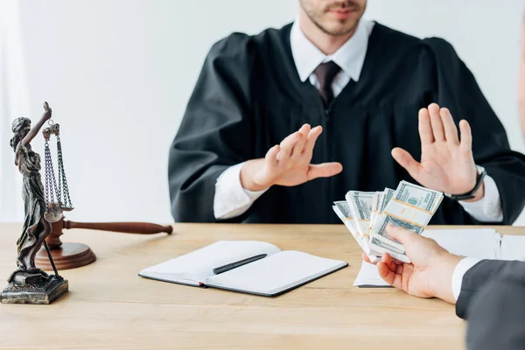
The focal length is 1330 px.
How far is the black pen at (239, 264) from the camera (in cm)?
193.8
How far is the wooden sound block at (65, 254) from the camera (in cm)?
197.4
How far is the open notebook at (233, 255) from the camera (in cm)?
192.2
